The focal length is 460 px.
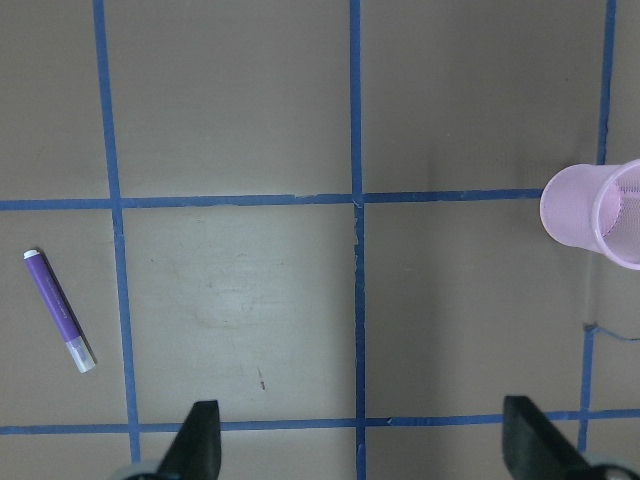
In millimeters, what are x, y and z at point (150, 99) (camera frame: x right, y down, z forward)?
(-166, -138, 448)

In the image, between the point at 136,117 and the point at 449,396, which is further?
the point at 449,396

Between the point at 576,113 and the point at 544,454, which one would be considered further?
the point at 576,113

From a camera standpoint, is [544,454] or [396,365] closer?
[544,454]

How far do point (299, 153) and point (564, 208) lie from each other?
0.25 m

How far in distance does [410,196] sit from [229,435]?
0.32 meters

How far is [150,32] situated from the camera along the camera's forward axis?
1.442ft

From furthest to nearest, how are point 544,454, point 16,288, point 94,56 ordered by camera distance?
point 16,288 > point 94,56 > point 544,454

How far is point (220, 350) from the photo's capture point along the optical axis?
0.48 meters

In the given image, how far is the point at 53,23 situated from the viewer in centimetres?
43.8

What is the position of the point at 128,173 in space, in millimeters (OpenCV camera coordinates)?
(-192, -68, 458)

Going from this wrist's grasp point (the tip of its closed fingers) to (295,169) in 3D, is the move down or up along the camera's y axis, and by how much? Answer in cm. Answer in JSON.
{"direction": "up", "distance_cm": 12.9}

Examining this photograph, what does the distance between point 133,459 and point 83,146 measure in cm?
33.4

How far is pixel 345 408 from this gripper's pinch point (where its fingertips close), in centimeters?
35.6

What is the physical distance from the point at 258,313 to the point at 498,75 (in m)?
0.34

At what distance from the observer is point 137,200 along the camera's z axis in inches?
18.18

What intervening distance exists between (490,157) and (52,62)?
43.4cm

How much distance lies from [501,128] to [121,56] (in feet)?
1.23

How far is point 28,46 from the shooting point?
0.44m

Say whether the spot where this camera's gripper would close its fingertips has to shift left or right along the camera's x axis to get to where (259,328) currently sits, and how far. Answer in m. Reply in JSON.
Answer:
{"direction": "left", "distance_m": 0.078}

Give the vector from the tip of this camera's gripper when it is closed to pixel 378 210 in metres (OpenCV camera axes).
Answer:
(0.044, -0.089, 0.305)

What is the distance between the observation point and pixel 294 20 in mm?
439

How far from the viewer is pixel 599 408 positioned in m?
0.50

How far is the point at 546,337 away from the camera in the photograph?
48.6 cm

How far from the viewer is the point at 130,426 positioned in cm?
49.6

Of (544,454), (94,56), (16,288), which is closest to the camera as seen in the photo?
(544,454)

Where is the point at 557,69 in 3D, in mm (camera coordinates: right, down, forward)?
(227, -167, 448)
